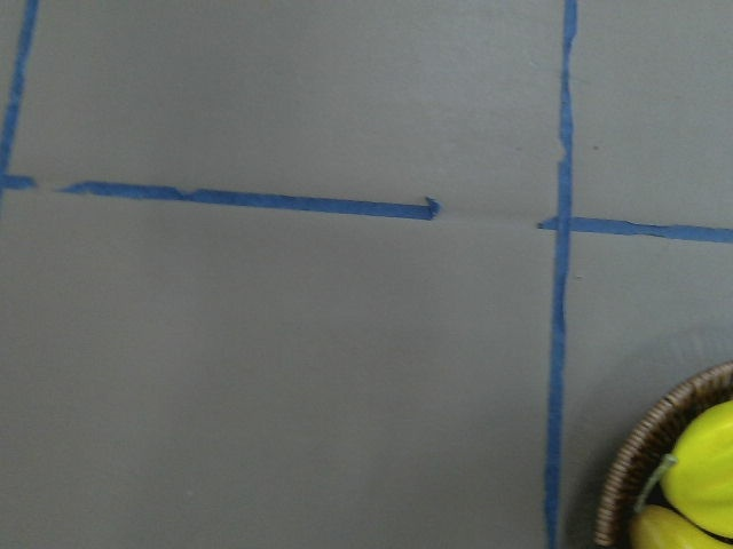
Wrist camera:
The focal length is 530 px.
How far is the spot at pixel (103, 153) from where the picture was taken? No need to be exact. Approximately 37 cm.
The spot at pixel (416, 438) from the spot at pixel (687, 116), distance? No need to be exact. 30 cm or so.
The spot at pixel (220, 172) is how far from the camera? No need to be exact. Close to 37 cm.
